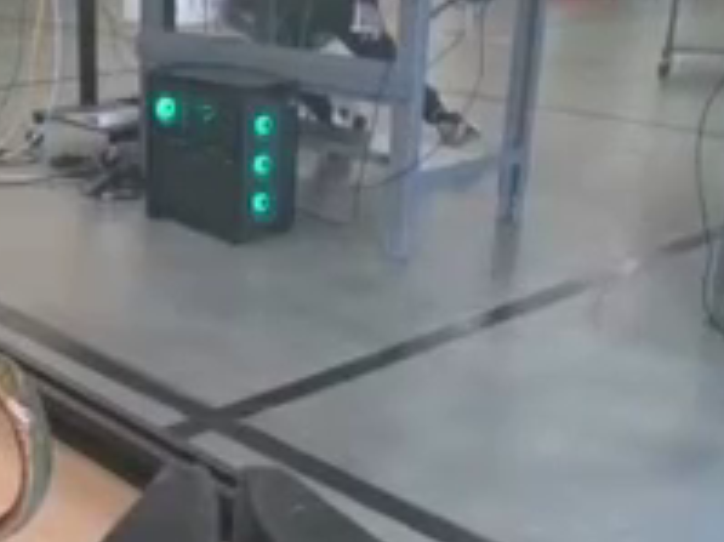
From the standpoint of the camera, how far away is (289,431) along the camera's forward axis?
2.554 meters

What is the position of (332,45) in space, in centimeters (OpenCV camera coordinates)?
(-11.5, -72.9, 395.7)

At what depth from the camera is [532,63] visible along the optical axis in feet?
13.955

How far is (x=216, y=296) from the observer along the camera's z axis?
3.310 m

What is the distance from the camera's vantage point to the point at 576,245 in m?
3.950

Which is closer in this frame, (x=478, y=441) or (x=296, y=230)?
(x=478, y=441)

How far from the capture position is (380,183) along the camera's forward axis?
414.5cm

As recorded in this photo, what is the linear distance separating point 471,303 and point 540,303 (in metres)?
0.194

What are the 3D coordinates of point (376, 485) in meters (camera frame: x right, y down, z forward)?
(0.020, 0.422, 2.358)

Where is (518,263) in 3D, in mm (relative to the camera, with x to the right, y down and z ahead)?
(445, -17, 3747)

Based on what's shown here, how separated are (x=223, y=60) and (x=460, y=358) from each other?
1.576 metres

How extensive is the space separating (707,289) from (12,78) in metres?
2.914

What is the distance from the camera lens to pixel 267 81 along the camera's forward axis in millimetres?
3811

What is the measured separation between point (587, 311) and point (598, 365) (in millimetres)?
371

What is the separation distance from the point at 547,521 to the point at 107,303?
143.0 cm

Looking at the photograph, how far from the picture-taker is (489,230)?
4.061 meters

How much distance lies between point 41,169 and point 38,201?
0.439 meters

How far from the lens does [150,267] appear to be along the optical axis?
11.507 ft

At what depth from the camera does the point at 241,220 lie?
378.9cm
